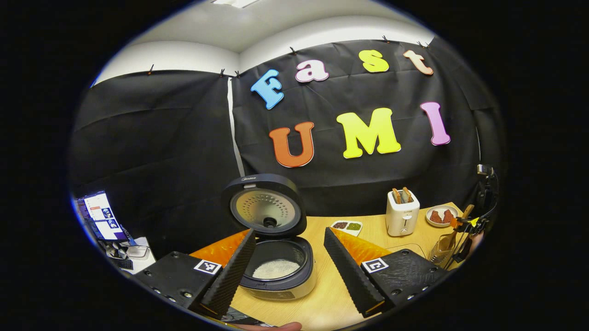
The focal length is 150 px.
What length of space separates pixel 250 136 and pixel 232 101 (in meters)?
0.461

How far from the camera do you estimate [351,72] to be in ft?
2.213

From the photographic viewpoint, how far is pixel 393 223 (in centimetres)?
40.3

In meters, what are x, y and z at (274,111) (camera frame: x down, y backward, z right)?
(-0.425, -0.932, -0.116)

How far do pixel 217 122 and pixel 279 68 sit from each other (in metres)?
0.671

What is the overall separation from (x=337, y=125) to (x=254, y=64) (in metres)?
1.108

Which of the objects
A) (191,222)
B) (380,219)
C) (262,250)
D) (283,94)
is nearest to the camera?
(262,250)

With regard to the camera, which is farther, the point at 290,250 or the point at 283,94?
the point at 283,94

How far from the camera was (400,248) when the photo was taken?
12.76 inches

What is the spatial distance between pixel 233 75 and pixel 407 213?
1.699m

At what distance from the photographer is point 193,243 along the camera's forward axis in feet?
2.253

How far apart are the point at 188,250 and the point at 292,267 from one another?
814 mm

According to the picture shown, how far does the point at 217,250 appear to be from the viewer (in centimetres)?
8.7

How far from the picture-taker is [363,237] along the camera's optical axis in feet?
1.575

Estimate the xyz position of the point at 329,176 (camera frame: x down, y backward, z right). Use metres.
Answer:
(0.063, -0.791, 0.206)

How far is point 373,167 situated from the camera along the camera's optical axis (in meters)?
0.689

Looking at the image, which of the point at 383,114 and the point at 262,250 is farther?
the point at 383,114

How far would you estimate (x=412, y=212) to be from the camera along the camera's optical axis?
13.88 inches

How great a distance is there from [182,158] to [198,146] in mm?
144

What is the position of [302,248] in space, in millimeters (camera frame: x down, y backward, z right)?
(256, -344, 29)

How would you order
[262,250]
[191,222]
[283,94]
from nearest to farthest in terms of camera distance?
[262,250]
[191,222]
[283,94]

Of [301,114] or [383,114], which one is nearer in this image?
[383,114]

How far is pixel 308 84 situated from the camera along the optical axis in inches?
31.56
